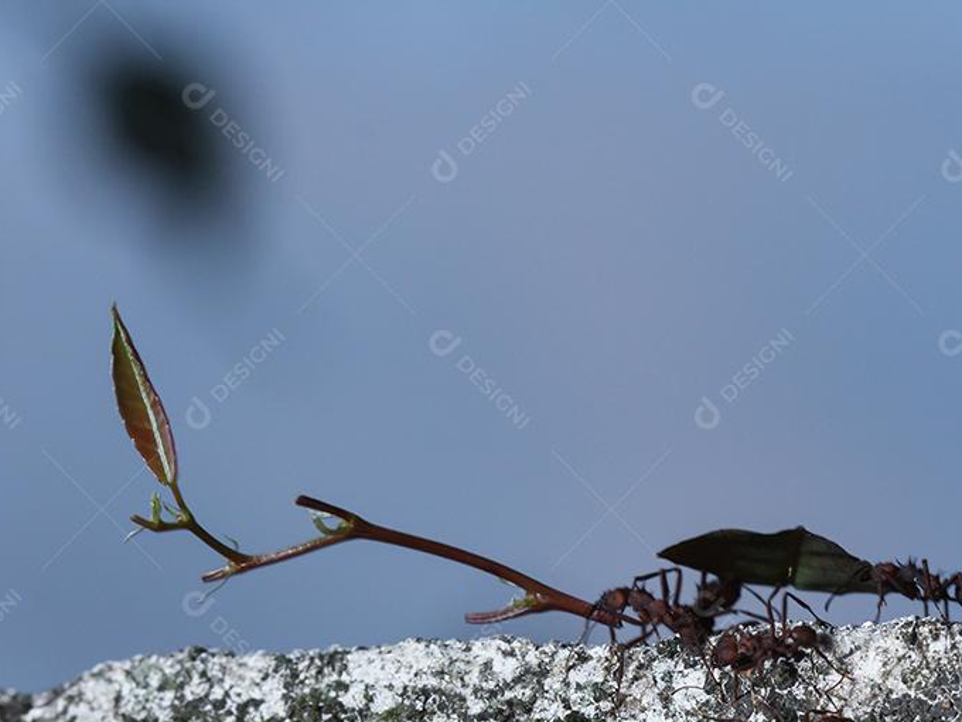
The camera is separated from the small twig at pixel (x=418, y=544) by 152 mm.
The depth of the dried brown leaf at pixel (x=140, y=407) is 151 mm.
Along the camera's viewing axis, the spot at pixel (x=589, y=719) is 143 mm out.
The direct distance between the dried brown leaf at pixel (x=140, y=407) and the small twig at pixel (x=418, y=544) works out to 22 mm.
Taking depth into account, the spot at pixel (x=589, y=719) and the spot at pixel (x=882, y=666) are 20 mm apart.
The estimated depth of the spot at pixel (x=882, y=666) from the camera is 141 mm.
